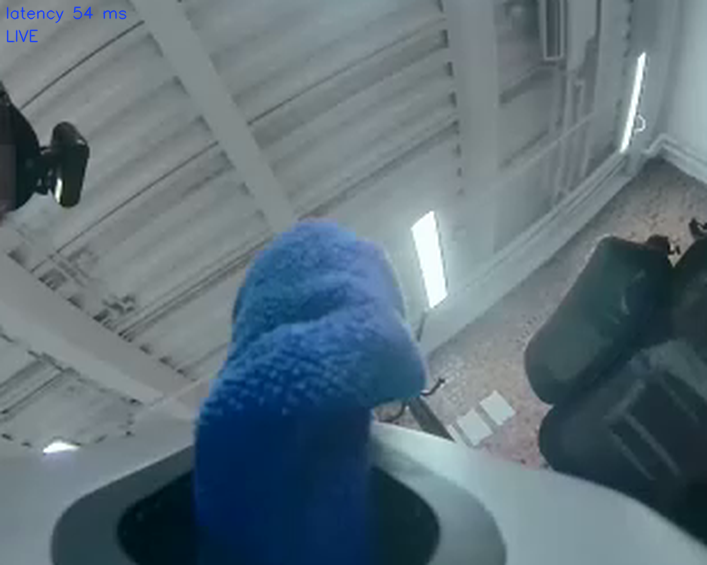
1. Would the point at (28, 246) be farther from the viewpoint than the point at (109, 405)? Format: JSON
{"result": false}
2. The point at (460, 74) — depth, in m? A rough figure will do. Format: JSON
{"result_m": 2.2}
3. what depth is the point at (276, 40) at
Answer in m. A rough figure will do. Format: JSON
{"result_m": 1.5}
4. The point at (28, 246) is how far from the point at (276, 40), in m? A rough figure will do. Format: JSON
{"result_m": 1.8}
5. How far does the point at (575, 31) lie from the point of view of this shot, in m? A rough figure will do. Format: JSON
{"result_m": 2.1}
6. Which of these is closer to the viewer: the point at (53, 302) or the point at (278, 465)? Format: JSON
{"result": "point at (278, 465)"}
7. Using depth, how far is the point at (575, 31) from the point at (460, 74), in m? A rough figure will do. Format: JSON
{"result_m": 1.0}
